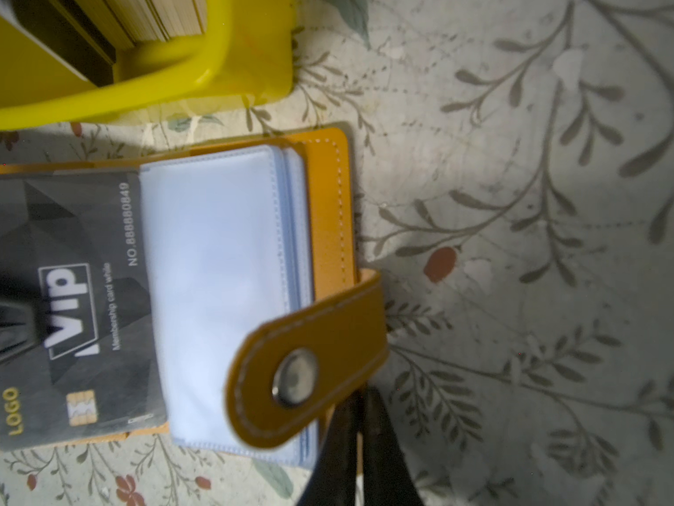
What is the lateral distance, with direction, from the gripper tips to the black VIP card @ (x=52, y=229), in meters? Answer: left 0.103 m
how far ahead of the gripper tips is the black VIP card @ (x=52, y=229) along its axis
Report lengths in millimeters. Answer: 29 mm
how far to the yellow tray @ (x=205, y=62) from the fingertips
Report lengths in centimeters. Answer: 9.4 cm
